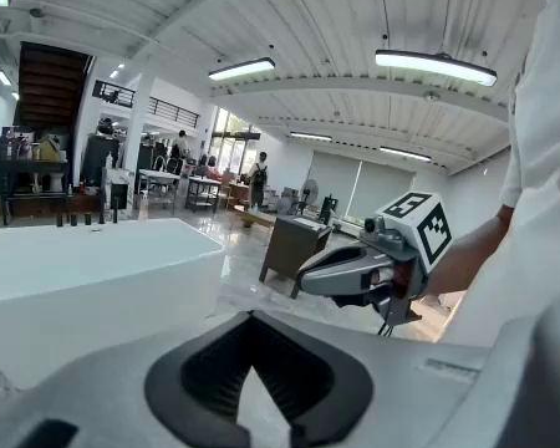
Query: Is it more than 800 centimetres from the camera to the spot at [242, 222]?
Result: no
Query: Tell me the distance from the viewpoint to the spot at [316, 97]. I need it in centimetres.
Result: Somewhere near 328.7 centimetres.
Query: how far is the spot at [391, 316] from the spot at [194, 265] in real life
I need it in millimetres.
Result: It comes to 1071 millimetres.
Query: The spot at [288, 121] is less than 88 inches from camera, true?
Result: no
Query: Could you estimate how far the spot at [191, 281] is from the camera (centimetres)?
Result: I'd estimate 106.7 centimetres.
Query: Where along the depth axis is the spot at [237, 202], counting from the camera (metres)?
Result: Approximately 5.446 metres.
